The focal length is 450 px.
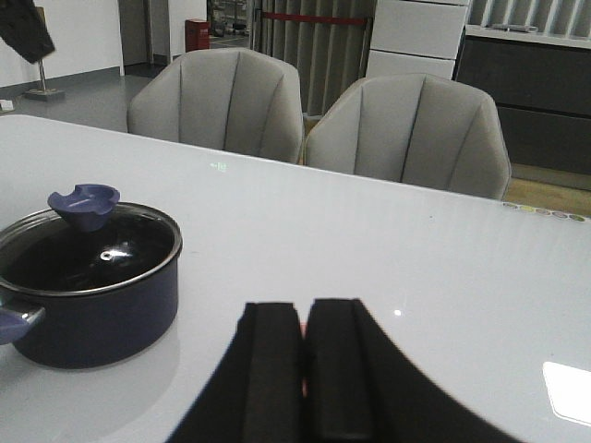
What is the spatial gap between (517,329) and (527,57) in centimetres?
257.7

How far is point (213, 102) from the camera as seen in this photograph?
4.023 feet

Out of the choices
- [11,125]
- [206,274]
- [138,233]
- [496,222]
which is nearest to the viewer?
[138,233]

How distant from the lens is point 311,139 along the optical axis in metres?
1.09

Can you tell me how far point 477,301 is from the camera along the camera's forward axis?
56.7cm

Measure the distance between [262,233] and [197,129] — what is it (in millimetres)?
655

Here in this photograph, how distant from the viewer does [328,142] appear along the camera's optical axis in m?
1.10

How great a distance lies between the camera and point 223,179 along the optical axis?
2.743ft

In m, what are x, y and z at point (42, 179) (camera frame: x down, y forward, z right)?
(-0.056, 0.779, -0.437)

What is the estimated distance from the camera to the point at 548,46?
2588mm

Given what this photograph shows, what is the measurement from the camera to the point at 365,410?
0.09m

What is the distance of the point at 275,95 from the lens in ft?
3.80

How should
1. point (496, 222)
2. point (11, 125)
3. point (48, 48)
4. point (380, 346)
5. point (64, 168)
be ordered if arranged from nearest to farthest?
point (380, 346)
point (48, 48)
point (496, 222)
point (64, 168)
point (11, 125)

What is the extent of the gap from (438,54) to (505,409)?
2.66 metres

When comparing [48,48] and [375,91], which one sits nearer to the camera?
[48,48]

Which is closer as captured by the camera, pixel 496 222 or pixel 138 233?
pixel 138 233

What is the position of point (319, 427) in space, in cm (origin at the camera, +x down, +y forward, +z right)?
(3.8, 8.1, 0.4)

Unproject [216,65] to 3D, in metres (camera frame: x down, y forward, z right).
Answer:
(-0.394, 1.215, -0.221)

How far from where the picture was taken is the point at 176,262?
0.45 metres

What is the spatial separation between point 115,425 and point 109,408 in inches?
0.79

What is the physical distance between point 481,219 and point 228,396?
0.75 m

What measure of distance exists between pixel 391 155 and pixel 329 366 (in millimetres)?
1083

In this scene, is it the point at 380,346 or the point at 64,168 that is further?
the point at 64,168
